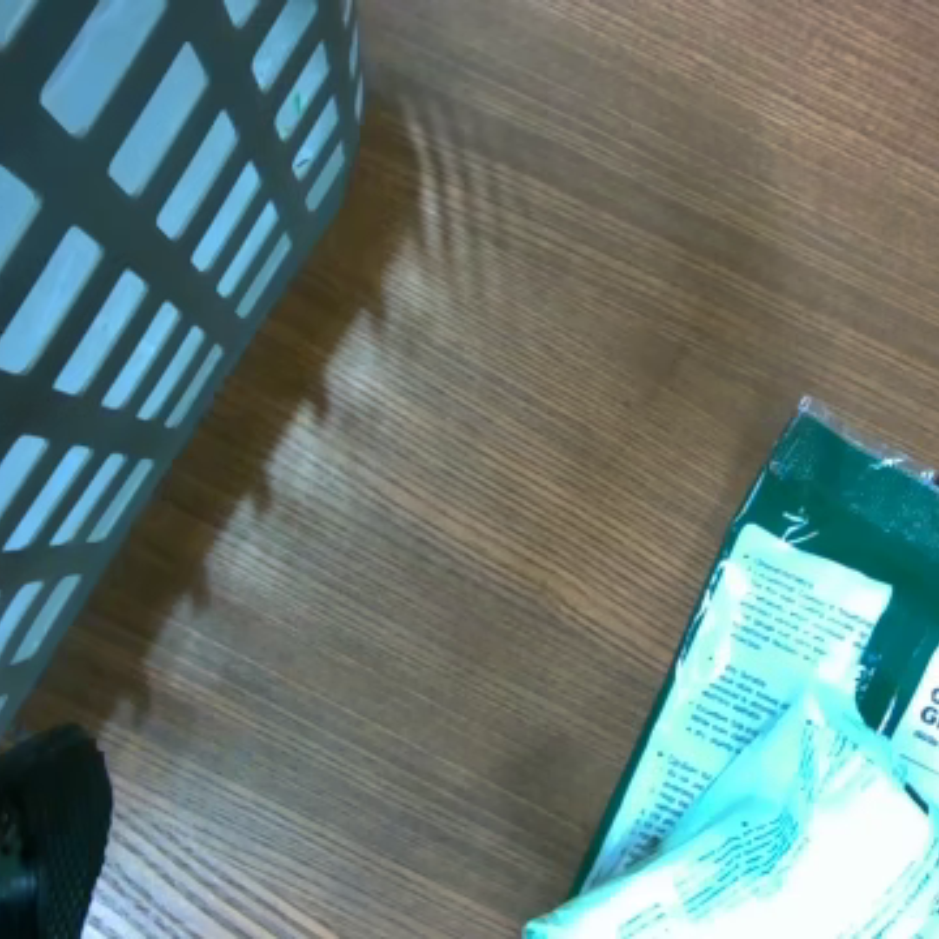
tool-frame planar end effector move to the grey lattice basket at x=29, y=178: Left by 7.4 cm, up by 5.7 cm.
